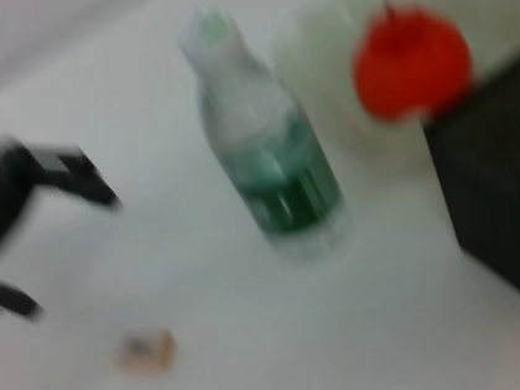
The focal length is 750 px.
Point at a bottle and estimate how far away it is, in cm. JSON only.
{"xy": [265, 156], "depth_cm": 42.0}
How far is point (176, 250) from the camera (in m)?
0.55
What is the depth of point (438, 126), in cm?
38.1
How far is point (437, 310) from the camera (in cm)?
43.1
